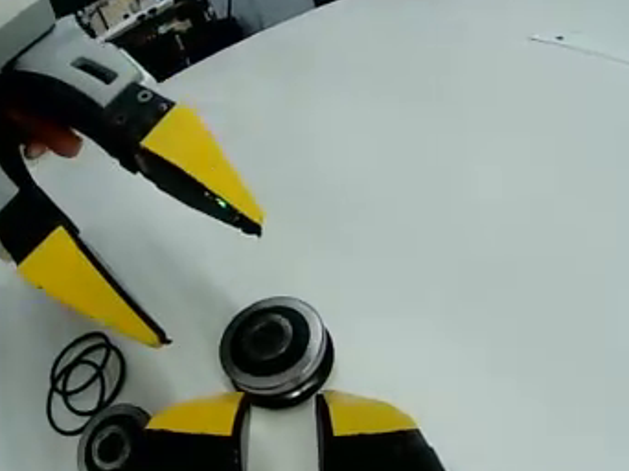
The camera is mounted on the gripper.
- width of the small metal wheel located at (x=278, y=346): 0.039 meters.
